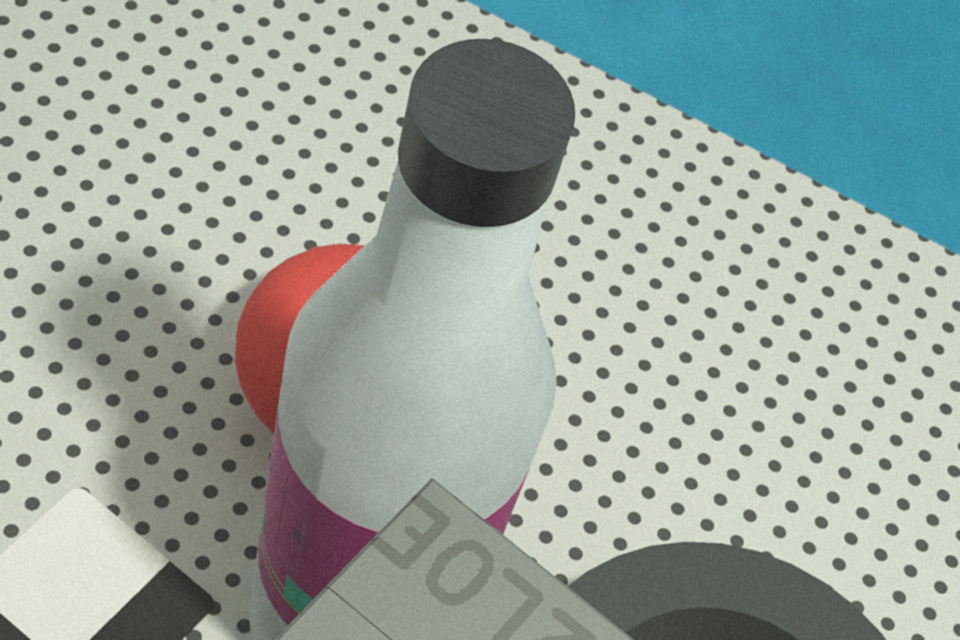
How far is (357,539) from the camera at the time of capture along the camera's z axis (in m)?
0.415

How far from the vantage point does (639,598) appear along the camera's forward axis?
1.593 ft

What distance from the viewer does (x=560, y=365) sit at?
1.894ft

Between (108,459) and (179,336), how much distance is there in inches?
1.83

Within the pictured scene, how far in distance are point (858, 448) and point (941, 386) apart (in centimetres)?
4.0

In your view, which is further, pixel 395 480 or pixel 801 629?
pixel 801 629

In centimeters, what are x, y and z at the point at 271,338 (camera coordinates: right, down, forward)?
(-5.7, 0.5, 50.9)

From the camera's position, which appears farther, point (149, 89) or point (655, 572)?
point (149, 89)

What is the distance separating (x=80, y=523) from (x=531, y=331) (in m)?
0.194

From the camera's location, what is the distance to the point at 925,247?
62.6 cm

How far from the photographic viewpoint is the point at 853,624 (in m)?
0.492

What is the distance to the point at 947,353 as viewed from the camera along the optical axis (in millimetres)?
604

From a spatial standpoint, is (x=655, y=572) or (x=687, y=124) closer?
(x=655, y=572)

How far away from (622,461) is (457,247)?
232 mm

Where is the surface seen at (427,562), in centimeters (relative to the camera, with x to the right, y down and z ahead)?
(-0.9, 4.1, 31.1)

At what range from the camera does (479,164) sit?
0.321m

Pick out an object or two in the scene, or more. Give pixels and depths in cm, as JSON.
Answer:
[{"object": "bottle", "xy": [422, 331], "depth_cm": 36.5}]

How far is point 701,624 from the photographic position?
1.631ft
